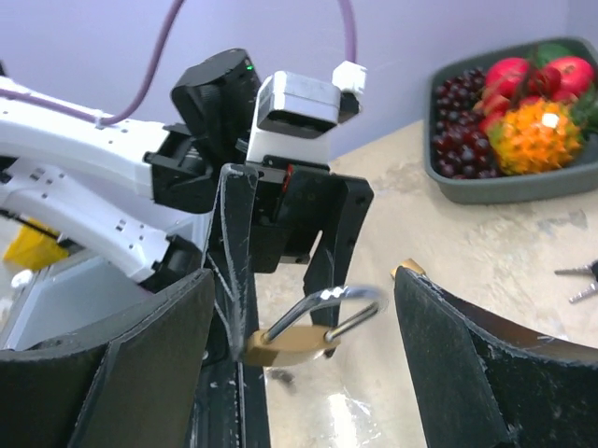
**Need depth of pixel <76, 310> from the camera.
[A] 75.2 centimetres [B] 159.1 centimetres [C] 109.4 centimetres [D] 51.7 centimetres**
A

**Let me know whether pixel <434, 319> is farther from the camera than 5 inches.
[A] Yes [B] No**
B

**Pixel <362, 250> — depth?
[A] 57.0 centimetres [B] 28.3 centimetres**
A

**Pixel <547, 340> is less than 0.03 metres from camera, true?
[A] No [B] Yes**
A

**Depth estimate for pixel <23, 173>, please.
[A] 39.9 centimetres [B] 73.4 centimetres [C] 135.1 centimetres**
A

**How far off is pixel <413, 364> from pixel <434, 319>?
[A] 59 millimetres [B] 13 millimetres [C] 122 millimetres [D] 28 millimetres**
D

